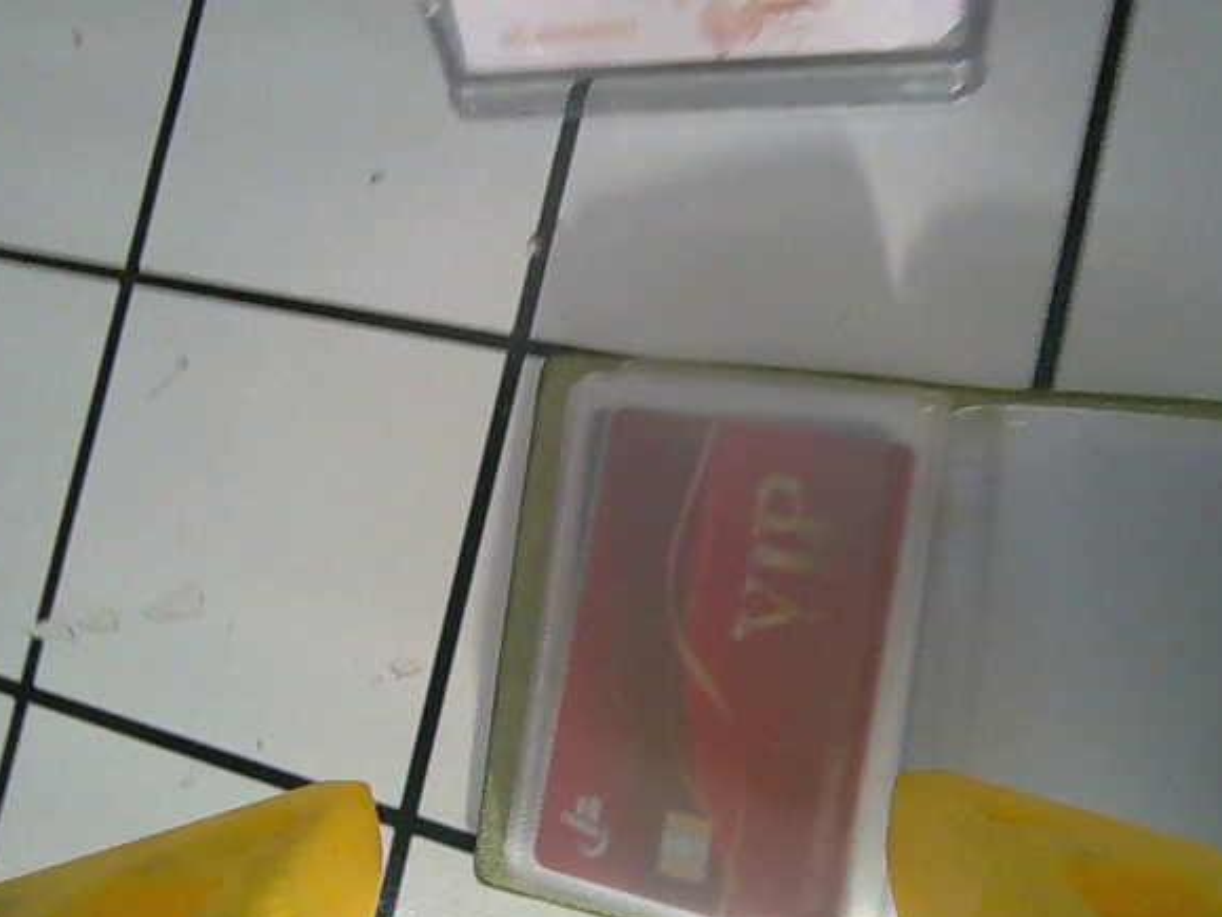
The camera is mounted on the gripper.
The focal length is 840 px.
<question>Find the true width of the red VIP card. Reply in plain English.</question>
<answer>I'd say 5.4 cm.</answer>
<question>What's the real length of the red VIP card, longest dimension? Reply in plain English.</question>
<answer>around 8.7 cm</answer>
